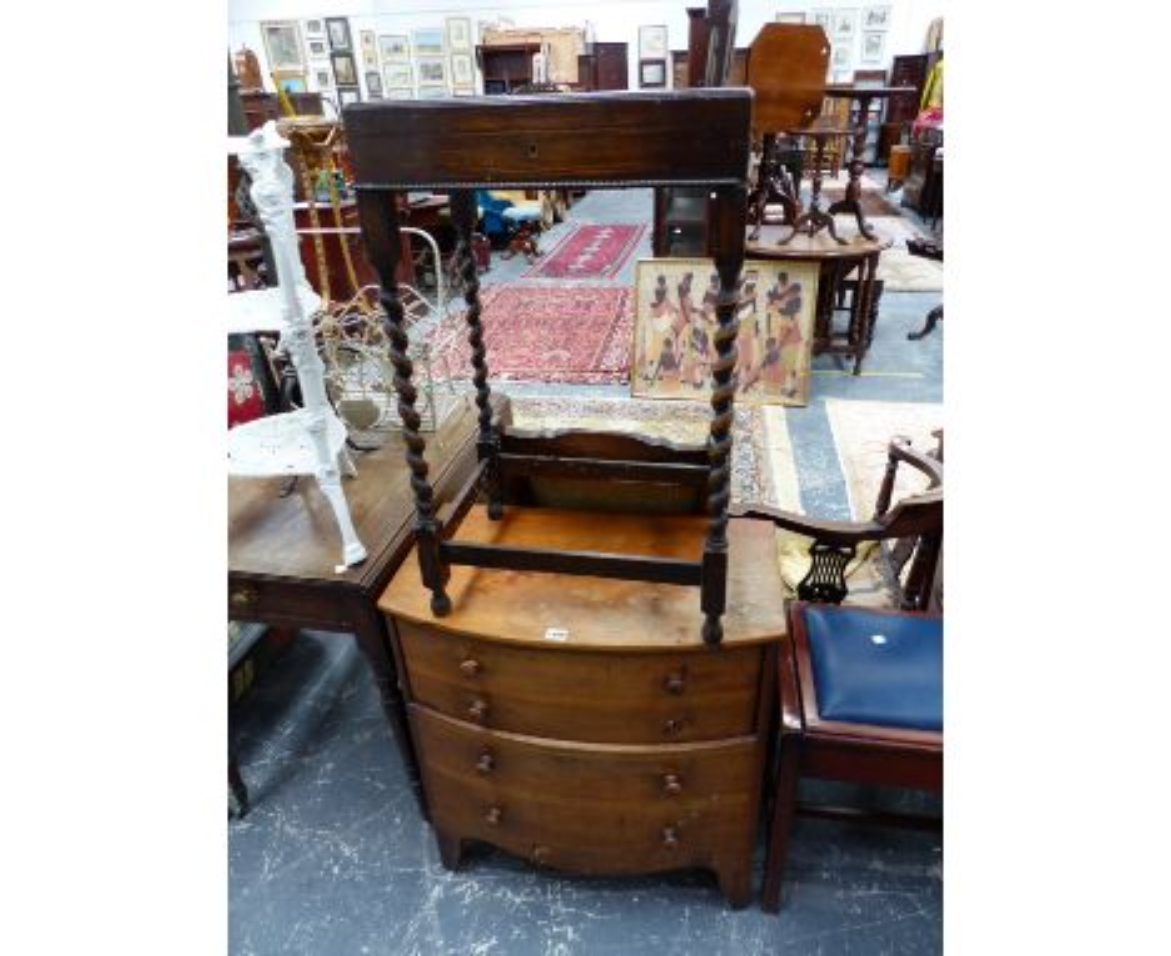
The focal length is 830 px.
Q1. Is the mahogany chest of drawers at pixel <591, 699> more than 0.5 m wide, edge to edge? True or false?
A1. true

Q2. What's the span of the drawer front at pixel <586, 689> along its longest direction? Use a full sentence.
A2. Measured end to end, the drawer front at pixel <586, 689> is approximately 0.61 m.

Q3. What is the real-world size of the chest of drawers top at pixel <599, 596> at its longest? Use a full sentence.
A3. The true length of the chest of drawers top at pixel <599, 596>, not its pixel size, is 0.70 m.

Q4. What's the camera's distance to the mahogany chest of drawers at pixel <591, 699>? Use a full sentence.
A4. The estimated depth of the mahogany chest of drawers at pixel <591, 699> from the camera is 1.44 m.

